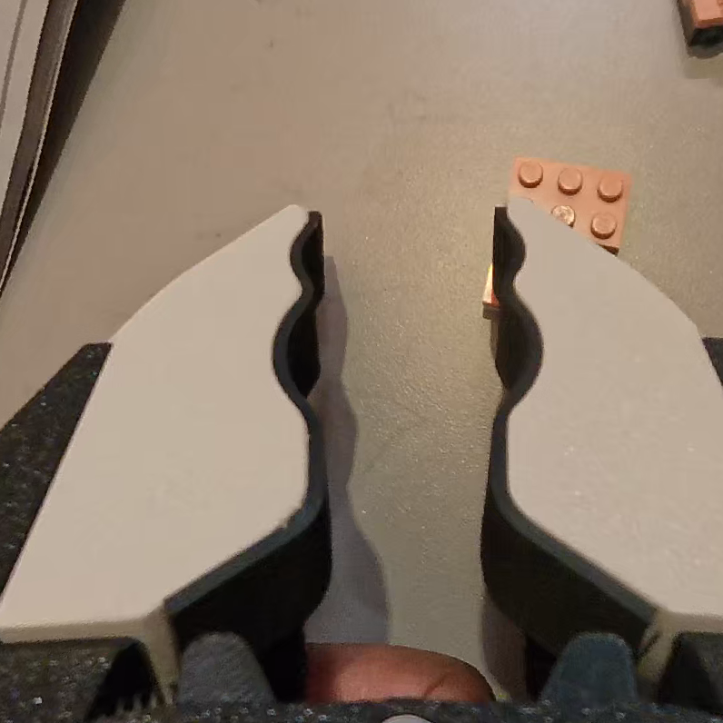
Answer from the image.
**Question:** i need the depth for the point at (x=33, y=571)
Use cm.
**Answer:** 7.2 centimetres

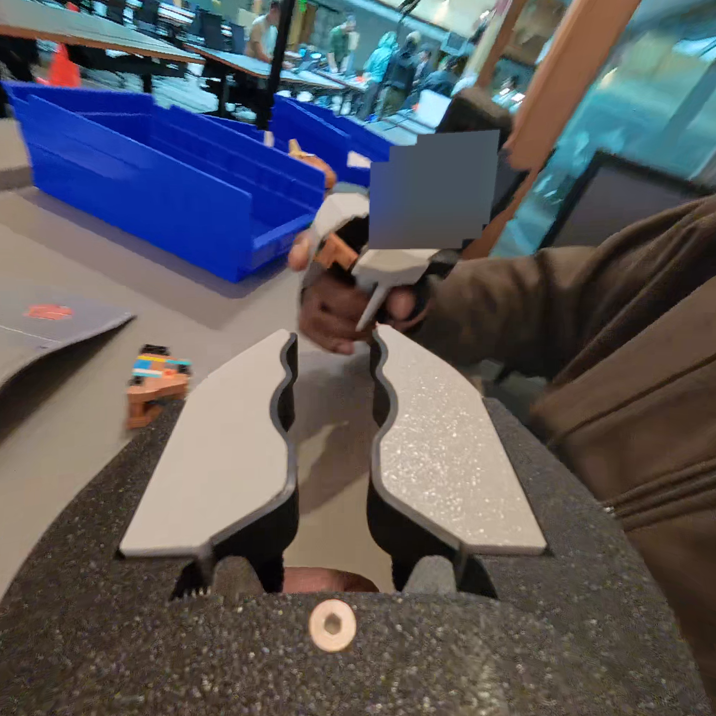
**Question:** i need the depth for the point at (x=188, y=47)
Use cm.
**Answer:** 346.0 centimetres

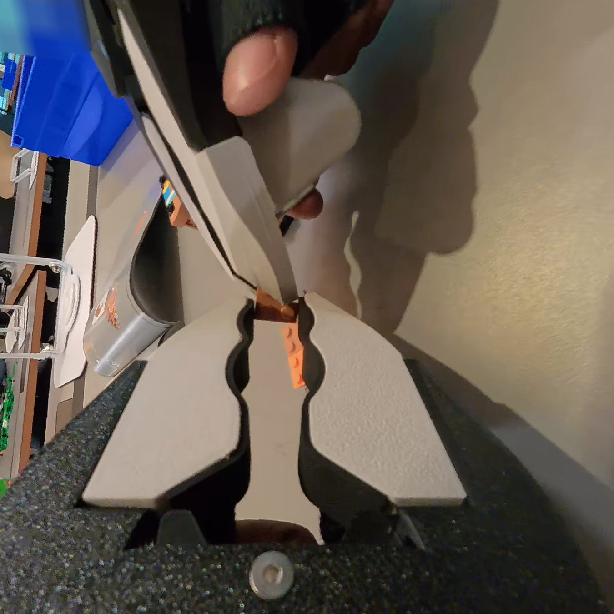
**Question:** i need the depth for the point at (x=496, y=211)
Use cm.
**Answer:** 13.2 centimetres

